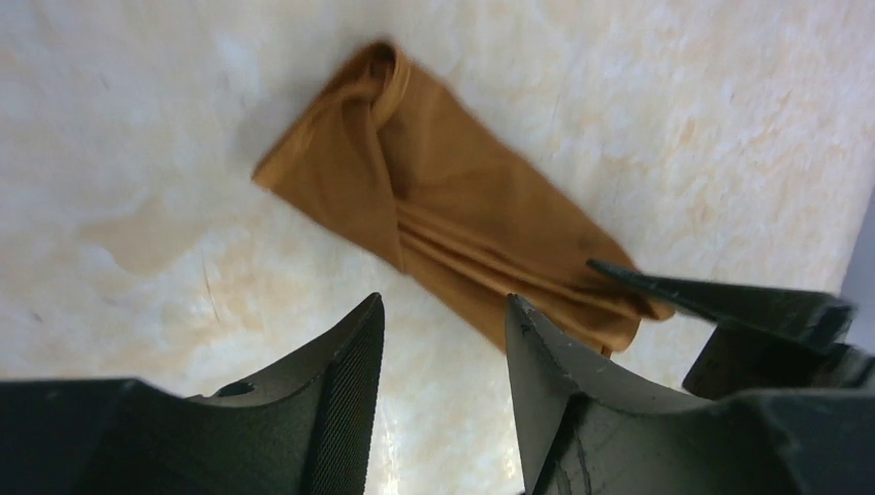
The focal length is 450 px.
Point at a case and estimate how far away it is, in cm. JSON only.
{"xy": [444, 221], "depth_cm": 23.3}
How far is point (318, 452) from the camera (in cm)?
7.1
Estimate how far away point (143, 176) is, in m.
0.168
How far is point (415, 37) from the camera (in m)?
0.206
